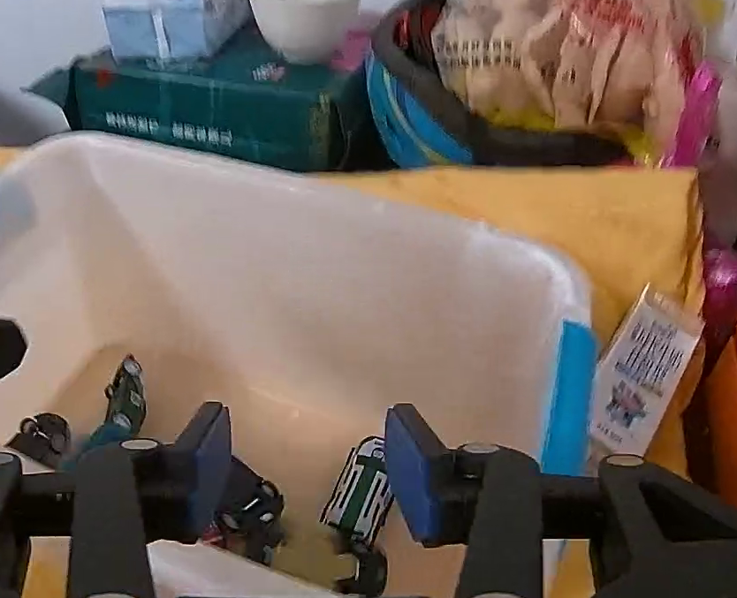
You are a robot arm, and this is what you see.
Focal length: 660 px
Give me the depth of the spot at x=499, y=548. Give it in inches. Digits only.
2.9
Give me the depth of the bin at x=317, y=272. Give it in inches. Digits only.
12.1
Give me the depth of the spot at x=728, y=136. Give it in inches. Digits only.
19.2
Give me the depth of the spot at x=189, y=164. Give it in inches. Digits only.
11.6
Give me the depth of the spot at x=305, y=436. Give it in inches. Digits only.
13.6
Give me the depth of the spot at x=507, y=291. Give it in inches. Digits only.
10.8
